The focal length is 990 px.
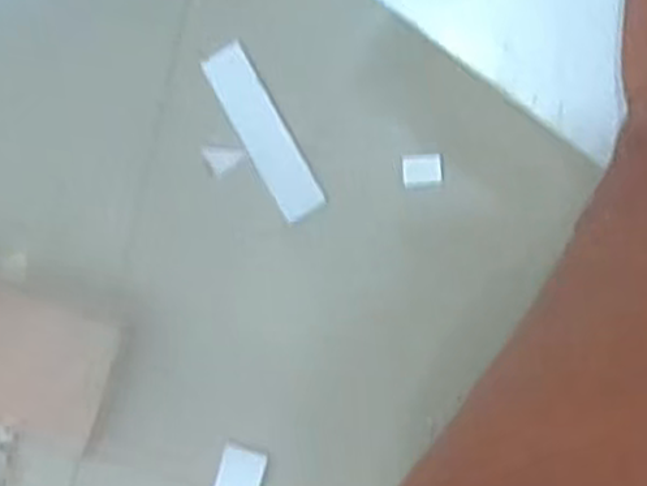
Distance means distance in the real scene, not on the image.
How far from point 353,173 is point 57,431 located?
240mm

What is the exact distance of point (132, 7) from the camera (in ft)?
1.91

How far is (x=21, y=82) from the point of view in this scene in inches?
23.38

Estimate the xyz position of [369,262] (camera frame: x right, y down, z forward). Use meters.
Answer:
(0.027, 0.011, 0.577)

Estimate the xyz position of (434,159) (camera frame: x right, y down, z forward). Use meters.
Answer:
(0.064, -0.048, 0.566)

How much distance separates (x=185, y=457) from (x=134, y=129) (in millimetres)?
200

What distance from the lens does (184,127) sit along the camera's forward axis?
583mm

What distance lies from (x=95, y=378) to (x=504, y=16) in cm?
40.4

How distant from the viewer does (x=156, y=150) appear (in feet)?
1.93

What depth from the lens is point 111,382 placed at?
23.73 inches

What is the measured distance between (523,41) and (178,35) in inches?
13.32

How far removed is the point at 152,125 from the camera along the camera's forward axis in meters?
0.59

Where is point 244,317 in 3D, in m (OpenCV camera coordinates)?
(-0.047, 0.044, 0.585)

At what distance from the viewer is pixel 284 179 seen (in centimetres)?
57.7

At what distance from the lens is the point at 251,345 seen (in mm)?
586

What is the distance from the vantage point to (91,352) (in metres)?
0.60

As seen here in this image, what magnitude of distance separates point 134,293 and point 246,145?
0.374 feet

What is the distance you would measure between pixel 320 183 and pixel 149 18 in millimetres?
140
